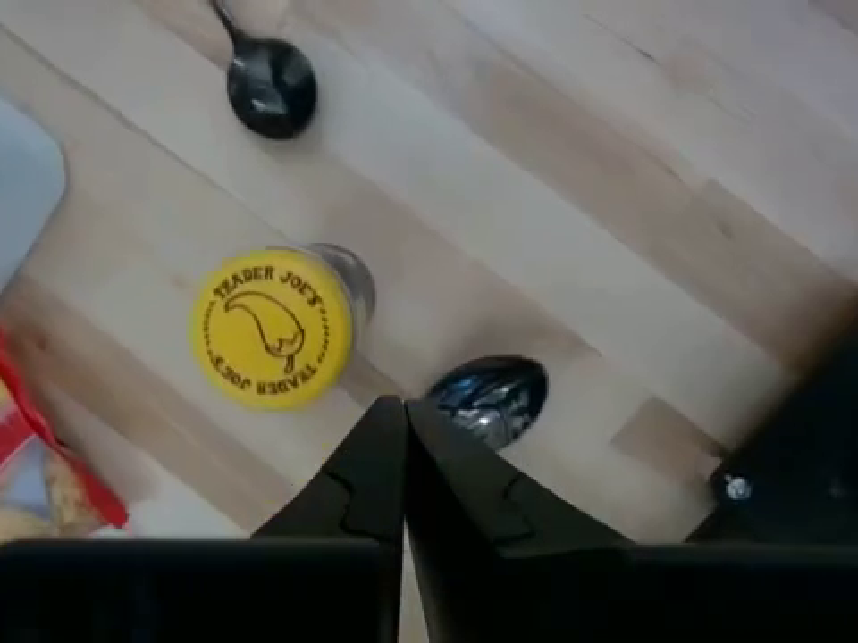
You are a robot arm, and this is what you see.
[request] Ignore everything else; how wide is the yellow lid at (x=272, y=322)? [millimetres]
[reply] About 47 millimetres, judging by the image.
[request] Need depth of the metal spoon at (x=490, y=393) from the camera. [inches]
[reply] Roughly 9.7 inches.
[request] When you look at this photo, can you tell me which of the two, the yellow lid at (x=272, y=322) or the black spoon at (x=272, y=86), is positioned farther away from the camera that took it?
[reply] Farther: the black spoon
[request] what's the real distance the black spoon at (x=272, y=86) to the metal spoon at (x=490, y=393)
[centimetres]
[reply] ~15.8 centimetres
